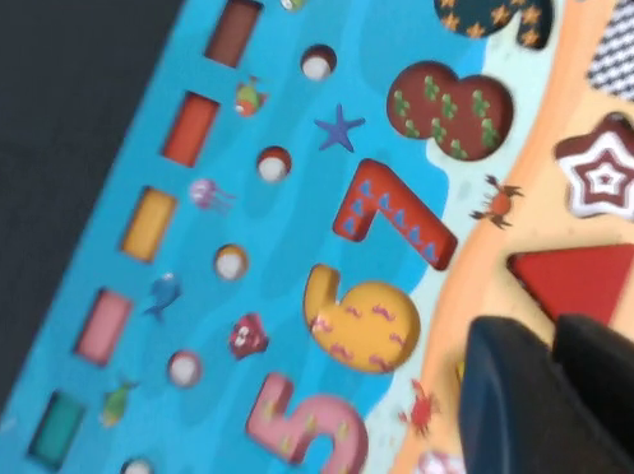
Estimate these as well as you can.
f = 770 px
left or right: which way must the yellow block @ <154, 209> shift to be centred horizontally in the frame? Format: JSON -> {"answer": "right"}
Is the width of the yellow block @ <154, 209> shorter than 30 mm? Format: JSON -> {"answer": true}
